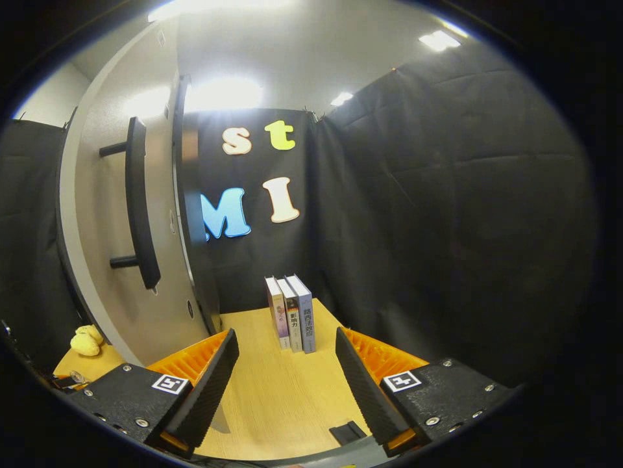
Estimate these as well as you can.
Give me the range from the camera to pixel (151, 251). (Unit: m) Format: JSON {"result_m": 0.131}
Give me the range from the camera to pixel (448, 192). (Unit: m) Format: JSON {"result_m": 0.587}
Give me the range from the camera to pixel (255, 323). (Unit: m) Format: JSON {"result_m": 0.743}
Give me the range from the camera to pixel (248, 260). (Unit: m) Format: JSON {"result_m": 1.092}
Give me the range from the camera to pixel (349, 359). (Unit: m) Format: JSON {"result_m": 0.107}
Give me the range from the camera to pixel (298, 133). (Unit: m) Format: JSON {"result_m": 1.305}
